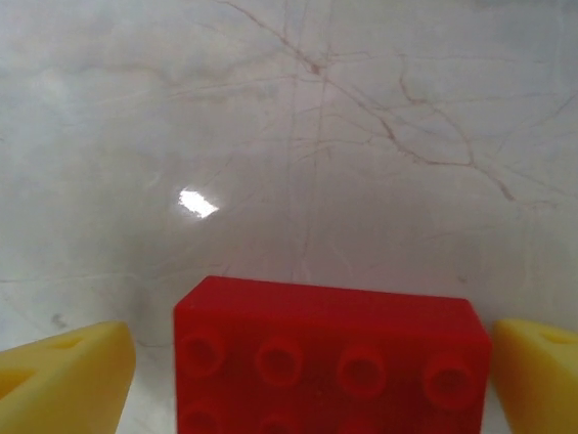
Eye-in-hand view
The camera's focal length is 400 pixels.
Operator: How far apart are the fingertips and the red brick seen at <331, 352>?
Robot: 1.5 centimeters
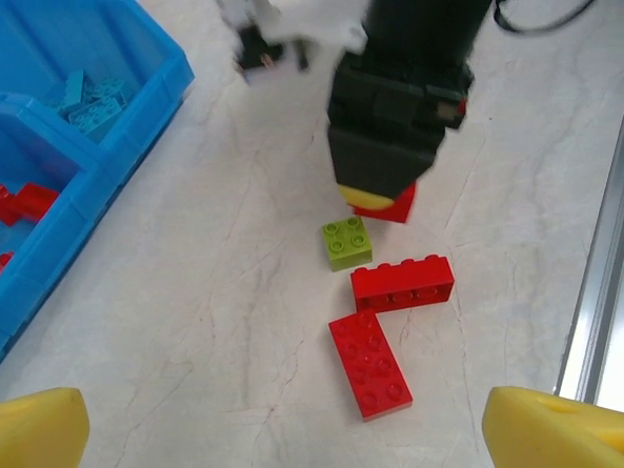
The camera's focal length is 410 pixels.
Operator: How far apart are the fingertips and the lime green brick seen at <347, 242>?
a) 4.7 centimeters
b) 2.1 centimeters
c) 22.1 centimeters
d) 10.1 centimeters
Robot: c
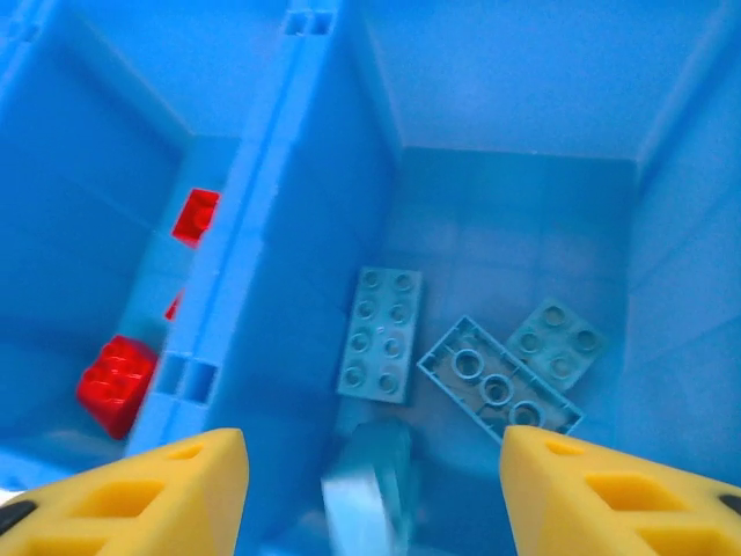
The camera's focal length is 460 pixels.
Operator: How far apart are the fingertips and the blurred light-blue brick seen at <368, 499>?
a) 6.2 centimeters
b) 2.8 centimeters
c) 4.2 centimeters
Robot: a
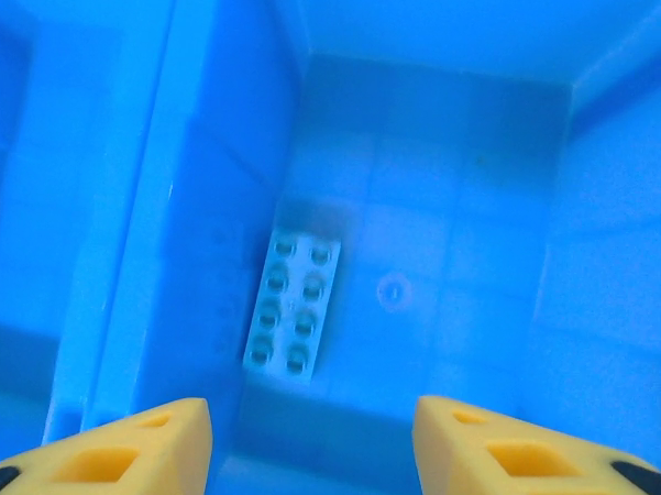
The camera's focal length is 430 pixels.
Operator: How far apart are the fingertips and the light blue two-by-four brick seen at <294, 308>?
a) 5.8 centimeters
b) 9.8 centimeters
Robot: b
